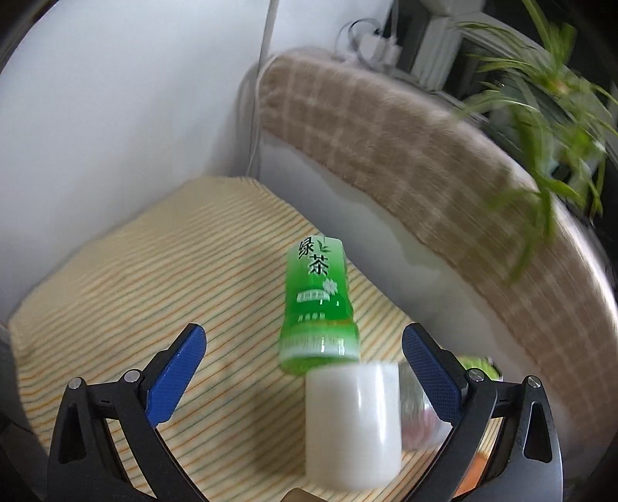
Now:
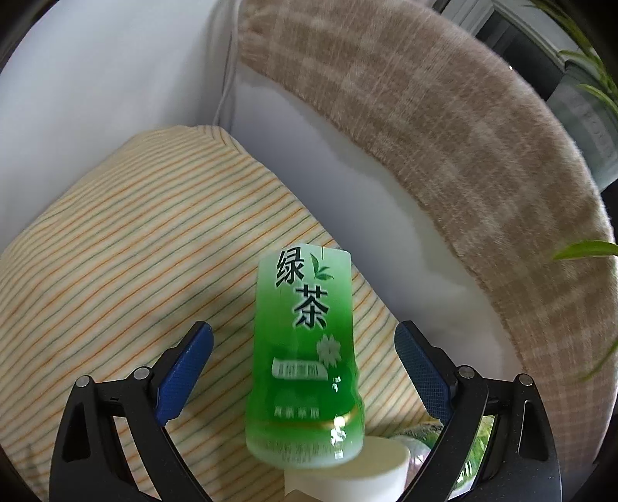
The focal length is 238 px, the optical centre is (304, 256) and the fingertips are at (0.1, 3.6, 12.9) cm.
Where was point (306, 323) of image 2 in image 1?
[316, 272]
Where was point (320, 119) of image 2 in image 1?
[320, 167]
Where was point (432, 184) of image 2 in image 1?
[394, 197]
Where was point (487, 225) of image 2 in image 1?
[434, 214]
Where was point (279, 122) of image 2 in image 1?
[294, 172]
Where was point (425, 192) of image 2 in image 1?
[391, 203]
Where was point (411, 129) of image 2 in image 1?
[374, 164]
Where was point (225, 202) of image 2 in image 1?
[263, 225]
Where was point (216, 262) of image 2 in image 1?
[259, 259]
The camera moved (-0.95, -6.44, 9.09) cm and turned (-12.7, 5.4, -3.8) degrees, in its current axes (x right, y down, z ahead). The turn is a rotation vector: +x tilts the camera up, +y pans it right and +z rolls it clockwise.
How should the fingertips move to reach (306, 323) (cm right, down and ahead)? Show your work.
Same point in image 1: (316, 272)
Lens distortion: small
Corrected for the turn = (316, 272) rotated by (12.7, -5.4, 3.8) degrees = (294, 219)
Disparity in y = 219 - 323 = -104 px
Pixels from centre = 219 - 256 = -37 px
Depth = (focal length × move down - pixels from centre × move ahead) / disparity = (238 × (-6.44) - (-37) × 9.09) / (-104) = (-1532.72 - (-336.33)) / (-104) = -1196.39 / (-104) = 11.5 cm
Right of the camera = (x - centre x) × depth / focal length = (306 - 304) × 11.5 / 238 = 0.1 cm
Down from the camera = (y - centre y) × depth / focal length = (323 - 256) × 11.5 / 238 = 3.2 cm
Offset = (right, down, depth) - fingertips = (0.1, 3.2, 11.5) - (0.1, 3.6, 12.9) = (0.0, -0.4, -1.4) cm
Between the fingers? yes
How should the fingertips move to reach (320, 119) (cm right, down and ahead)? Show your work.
Same point in image 1: (320, 167)
Lens distortion: too large to triangulate
Depth by eye ≈ 20.0 cm
Right of the camera ≈ 1.5 cm
Down from the camera ≈ -13.1 cm
Offset = (right, down, depth) - fingertips = (1.5, -13.1, 20.0) - (0.1, 3.6, 12.9) = (1.4, -16.7, 7.1) cm
Between the fingers? no
